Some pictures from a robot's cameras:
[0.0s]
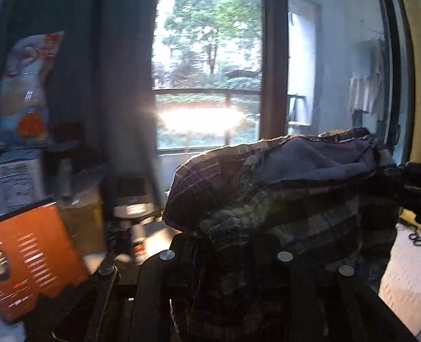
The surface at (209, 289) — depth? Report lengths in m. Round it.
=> 0.09
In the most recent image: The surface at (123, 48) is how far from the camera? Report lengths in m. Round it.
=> 0.35
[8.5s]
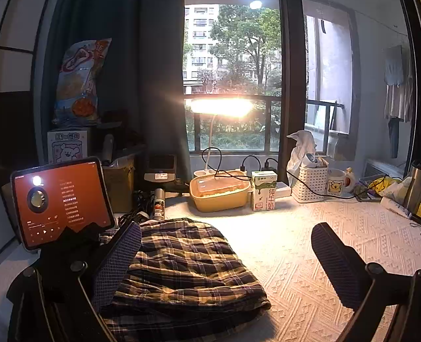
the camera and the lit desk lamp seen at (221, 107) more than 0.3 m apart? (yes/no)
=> yes
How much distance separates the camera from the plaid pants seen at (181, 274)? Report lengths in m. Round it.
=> 0.28
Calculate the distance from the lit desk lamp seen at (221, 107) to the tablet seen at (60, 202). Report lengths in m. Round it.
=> 0.45
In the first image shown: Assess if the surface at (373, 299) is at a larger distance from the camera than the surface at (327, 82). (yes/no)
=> no
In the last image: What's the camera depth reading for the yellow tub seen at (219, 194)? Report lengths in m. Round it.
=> 0.53
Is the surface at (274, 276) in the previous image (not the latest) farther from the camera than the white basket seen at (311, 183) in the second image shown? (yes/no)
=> no
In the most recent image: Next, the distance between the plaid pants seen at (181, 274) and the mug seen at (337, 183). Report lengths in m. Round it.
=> 0.55
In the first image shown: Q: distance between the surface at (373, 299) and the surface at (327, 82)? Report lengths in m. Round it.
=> 2.49
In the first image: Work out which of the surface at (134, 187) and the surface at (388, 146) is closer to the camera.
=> surface at (134, 187)
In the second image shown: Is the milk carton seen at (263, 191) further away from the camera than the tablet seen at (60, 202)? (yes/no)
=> yes
